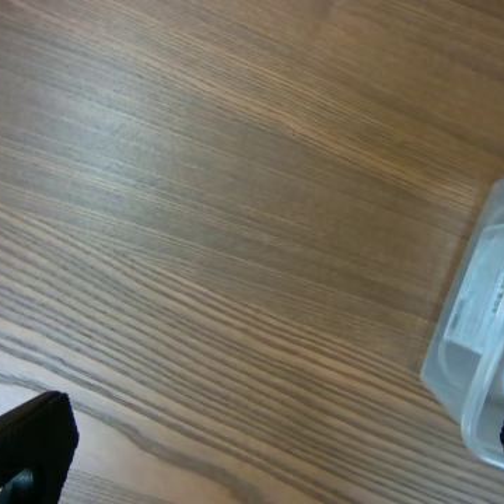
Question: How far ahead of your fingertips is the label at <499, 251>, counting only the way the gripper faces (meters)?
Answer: 0.167 m

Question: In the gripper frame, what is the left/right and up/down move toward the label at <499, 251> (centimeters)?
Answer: right 12.0 cm, down 4.2 cm

